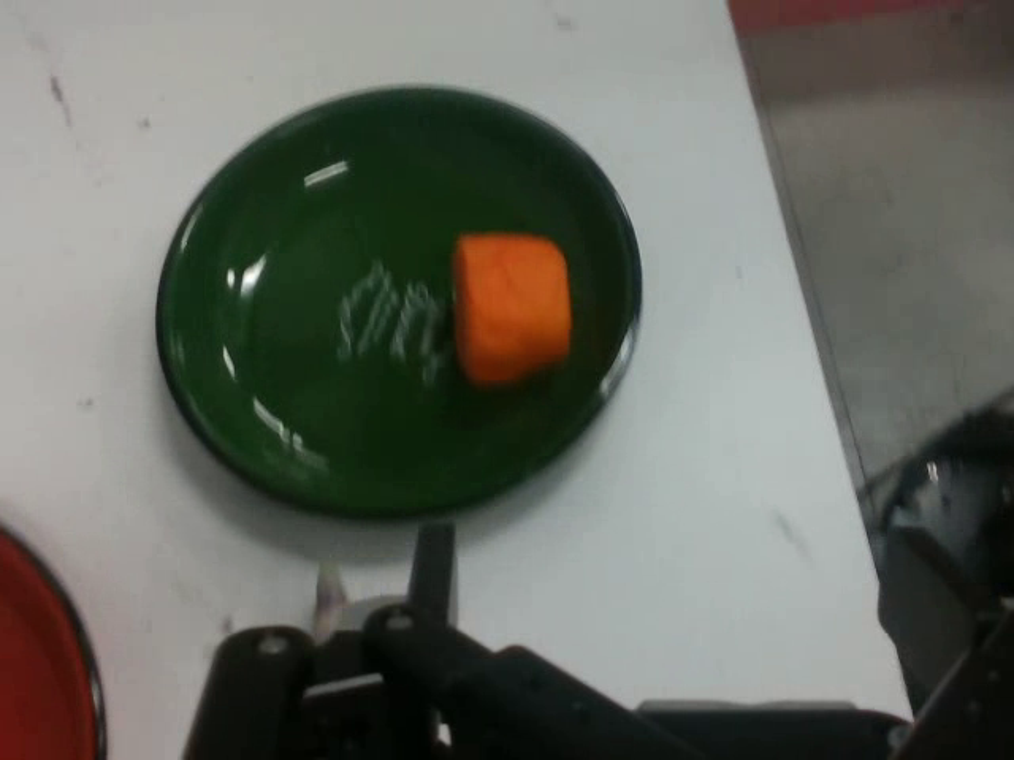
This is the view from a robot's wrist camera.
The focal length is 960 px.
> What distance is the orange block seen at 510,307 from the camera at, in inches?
Depth: 15.6 in.
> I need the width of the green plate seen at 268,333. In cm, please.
roughly 21.3 cm
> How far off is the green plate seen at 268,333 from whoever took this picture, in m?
The depth is 0.446 m.
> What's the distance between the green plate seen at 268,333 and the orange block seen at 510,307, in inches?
roughly 4.9 in
